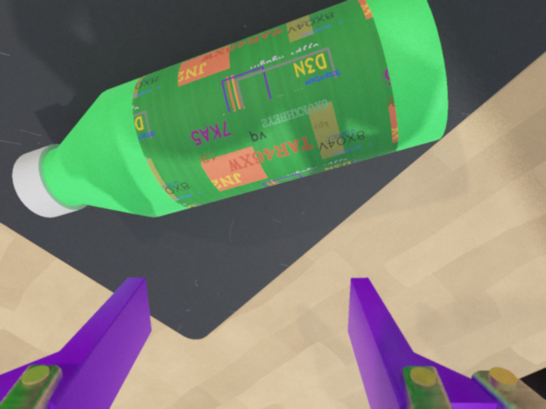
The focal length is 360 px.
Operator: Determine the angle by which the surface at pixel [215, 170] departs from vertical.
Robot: 75°
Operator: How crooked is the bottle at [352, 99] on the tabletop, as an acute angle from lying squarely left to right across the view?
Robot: 19°
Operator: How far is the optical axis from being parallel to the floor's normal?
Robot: 29°
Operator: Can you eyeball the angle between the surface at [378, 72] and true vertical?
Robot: 75°
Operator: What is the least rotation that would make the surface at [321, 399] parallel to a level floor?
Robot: 0°
